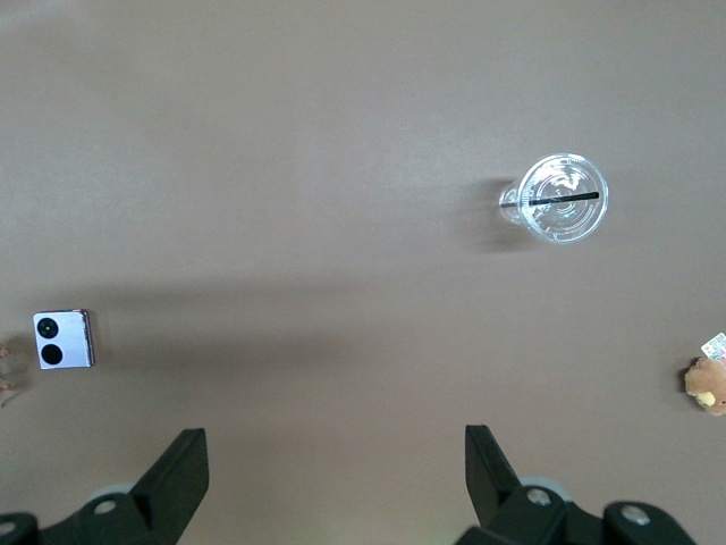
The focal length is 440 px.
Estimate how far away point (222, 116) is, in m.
0.61
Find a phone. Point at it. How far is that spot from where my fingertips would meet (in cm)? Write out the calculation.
Where the fingertips would meet: pixel (336, 434), depth ~ 16.4 cm
Phone: pixel (64, 343), depth ~ 64.0 cm
Ahead = object depth - fingertip depth = 64.0 - 16.4 = 47.6 cm
Right of the fingertips ~ -43.3 cm
Down from the fingertips ~ 4.2 cm
Distance = sqrt(ahead**2 + right**2 + down**2) = sqrt(47.6**2 + (-43.3)**2 + 4.2**2) = 64.5 cm
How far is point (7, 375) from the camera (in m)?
0.67
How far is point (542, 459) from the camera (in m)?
0.66
